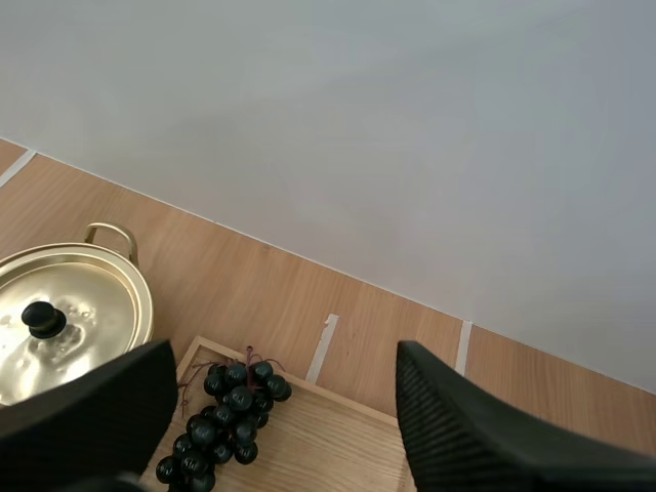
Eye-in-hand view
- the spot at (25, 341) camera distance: 13.2 inches.
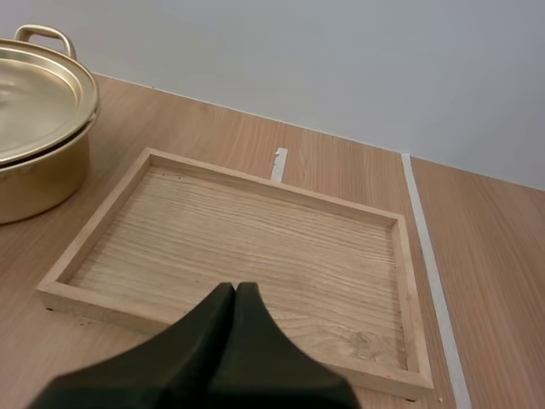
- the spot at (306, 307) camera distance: 9.9 inches.
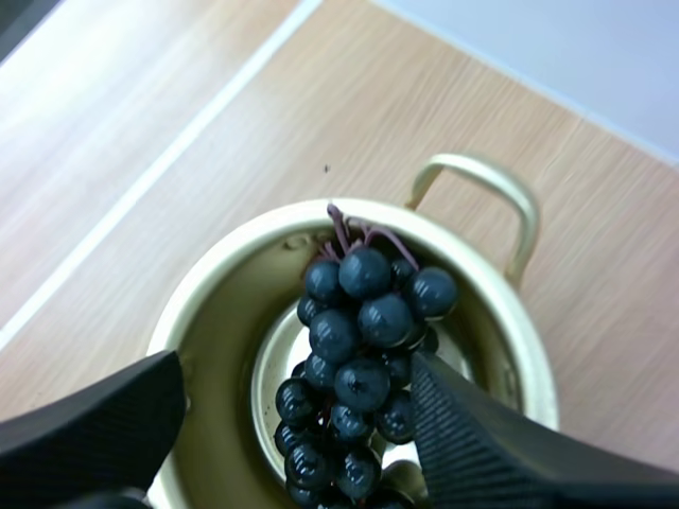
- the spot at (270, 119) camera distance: 11.4 inches.
